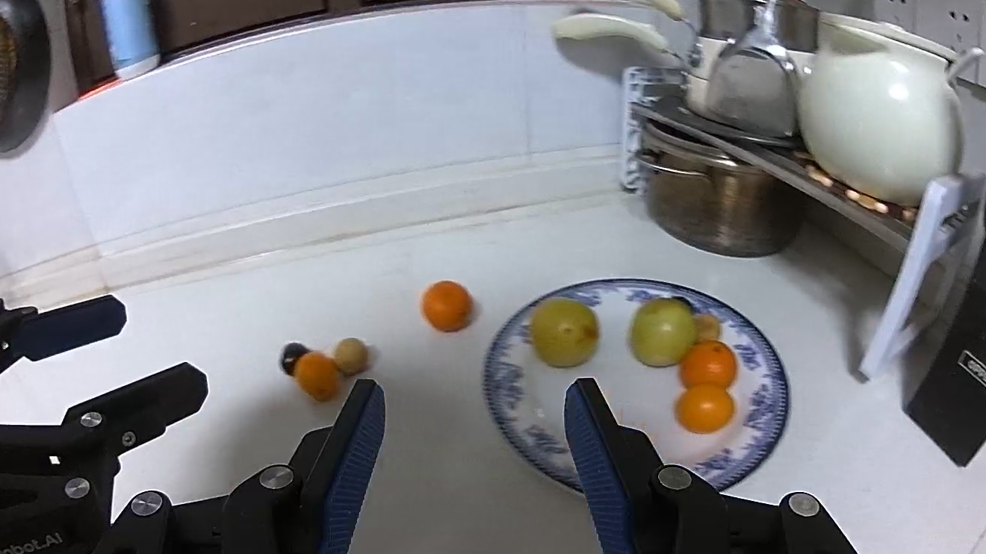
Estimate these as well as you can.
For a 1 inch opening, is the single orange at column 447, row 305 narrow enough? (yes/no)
no
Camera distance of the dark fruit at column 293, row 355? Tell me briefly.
About 12.6 inches.
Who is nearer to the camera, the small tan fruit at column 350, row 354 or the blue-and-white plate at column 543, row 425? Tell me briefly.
The blue-and-white plate, by the look of it.
